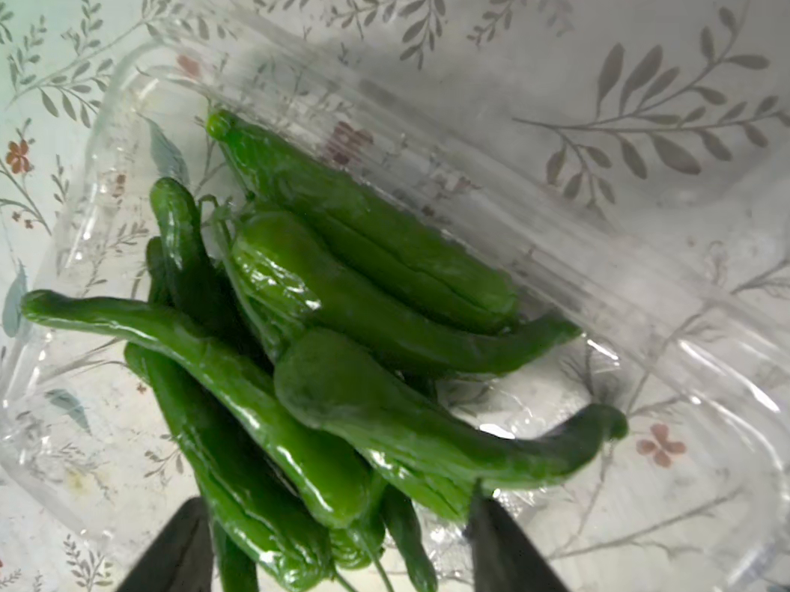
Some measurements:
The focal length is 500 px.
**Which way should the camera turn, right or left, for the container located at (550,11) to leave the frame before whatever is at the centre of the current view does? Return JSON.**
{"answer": "left"}

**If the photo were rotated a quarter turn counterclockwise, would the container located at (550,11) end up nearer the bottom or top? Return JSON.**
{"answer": "top"}

